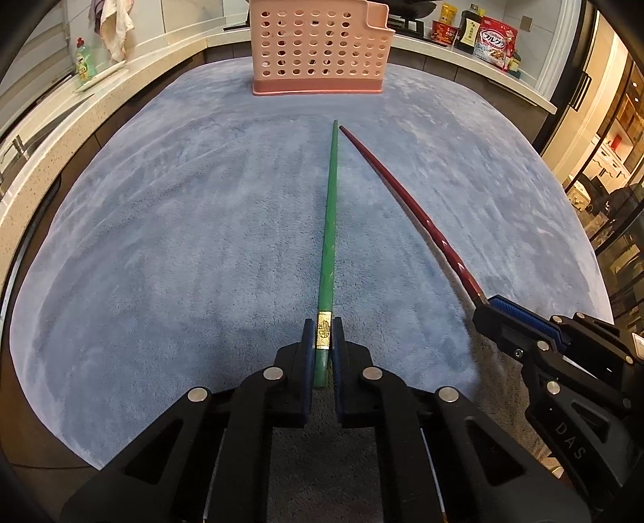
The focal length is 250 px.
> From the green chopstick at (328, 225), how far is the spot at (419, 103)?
0.282 meters.
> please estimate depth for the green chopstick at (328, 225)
0.158 meters.
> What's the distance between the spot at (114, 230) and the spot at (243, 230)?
0.116 meters.
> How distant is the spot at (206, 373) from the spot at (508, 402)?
0.182 meters.
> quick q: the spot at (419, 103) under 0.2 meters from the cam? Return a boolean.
False
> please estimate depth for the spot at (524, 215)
0.191 meters.
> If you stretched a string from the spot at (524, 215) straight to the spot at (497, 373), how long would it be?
0.170 meters.
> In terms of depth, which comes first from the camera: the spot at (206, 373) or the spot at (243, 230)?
The spot at (206, 373).
